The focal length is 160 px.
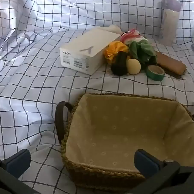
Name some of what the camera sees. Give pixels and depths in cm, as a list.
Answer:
- checked cloth [30,59]: 41.5 cm
- wicker basket [103,173]: 17.9 cm
- orange scrunchie [114,51]: 37.9 cm
- cream ball [134,66]: 36.3 cm
- lilac-capped bottle [170,20]: 48.7 cm
- green tape roll [155,73]: 37.7 cm

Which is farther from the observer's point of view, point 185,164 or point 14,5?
point 14,5

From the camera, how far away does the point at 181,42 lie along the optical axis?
56.6 cm

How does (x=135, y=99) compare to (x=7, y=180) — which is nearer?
(x=7, y=180)

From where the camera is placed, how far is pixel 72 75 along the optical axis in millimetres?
369

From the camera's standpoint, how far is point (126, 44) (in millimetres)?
468

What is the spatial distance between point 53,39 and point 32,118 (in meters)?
0.305

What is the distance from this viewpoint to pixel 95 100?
1.077 ft

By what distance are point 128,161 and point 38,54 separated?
0.372 m

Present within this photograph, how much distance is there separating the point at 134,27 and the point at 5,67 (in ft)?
1.625

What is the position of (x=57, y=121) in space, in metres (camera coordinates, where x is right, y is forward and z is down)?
(-0.058, 0.227, 0.035)

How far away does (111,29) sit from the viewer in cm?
49.8

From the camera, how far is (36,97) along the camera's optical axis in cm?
33.0

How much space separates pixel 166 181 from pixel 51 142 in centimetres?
27.7

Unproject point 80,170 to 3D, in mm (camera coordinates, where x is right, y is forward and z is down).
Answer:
(-20, 185, 92)

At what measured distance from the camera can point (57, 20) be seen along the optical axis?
1.890ft

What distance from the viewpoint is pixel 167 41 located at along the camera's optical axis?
53.9 cm

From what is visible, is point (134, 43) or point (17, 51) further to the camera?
point (17, 51)
